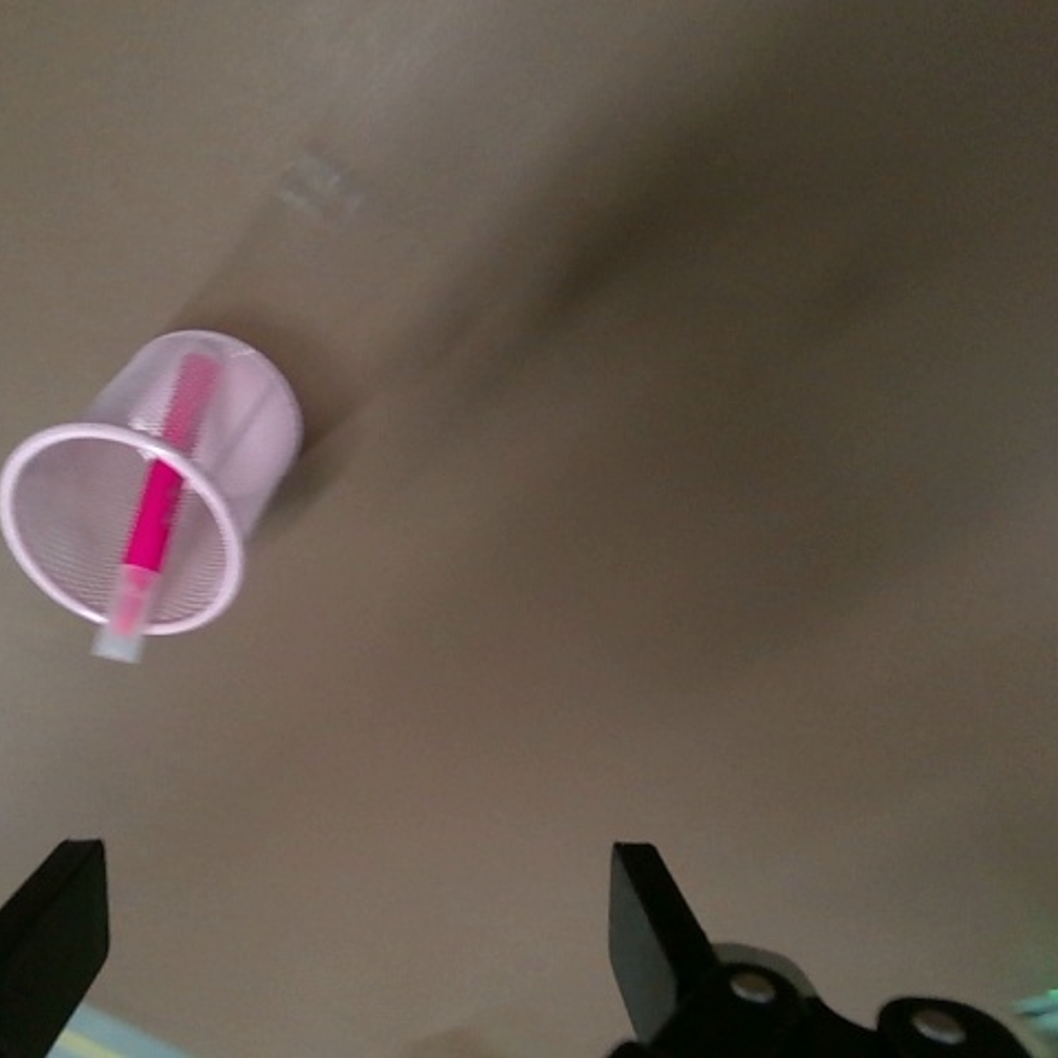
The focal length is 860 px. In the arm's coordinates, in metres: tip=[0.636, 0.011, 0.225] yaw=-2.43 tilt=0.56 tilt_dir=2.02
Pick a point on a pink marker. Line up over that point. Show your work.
Pink marker: pixel (137, 578)
Spot straight below the gripper: (475, 370)
Gap right in the picture ≈ -0.117 m
Gap up in the picture ≈ -0.050 m
Picture right, in the arm's axes = (cos(yaw), sin(yaw)) = (cos(-2.43), sin(-2.43)) = (-0.757, -0.653)
Picture up, in the arm's axes = (-sin(yaw), cos(yaw)) = (0.653, -0.757)
Move = gap right × picture right + gap up × picture up = -0.117 × (-0.757, -0.653) + (-0.050) × (0.653, -0.757) = (0.056, 0.114) m
Target = tip + move = (0.636, 0.011) + (0.056, 0.114) = (0.692, 0.125) m
Length of the move = √(0.056² + 0.114²) = 0.127 m
Lined up already (within 0.02 m)? 0.127 ≥ 0.02, so no
